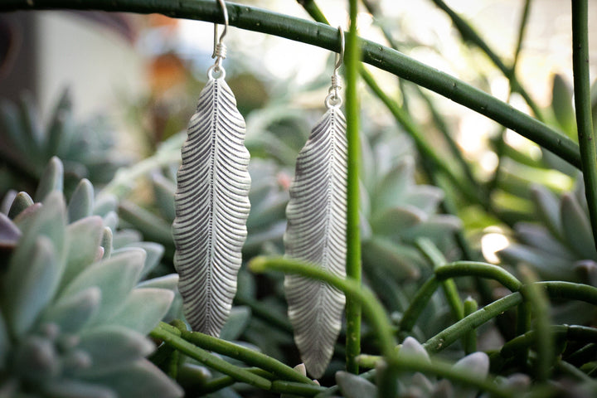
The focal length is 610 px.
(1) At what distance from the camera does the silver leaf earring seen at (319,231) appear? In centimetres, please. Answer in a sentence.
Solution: The silver leaf earring seen at (319,231) appears at a camera distance of 11.4 centimeters.
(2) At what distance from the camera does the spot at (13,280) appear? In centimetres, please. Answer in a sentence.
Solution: The spot at (13,280) appears at a camera distance of 8.6 centimeters.
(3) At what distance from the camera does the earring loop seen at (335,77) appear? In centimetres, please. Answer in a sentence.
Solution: The earring loop seen at (335,77) appears at a camera distance of 11.3 centimeters.
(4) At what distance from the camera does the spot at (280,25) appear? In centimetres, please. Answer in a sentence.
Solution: The spot at (280,25) appears at a camera distance of 10.2 centimeters.
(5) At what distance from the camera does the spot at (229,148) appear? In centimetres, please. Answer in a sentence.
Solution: The spot at (229,148) appears at a camera distance of 11.2 centimeters.
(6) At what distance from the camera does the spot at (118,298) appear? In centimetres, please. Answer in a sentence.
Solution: The spot at (118,298) appears at a camera distance of 9.4 centimeters.
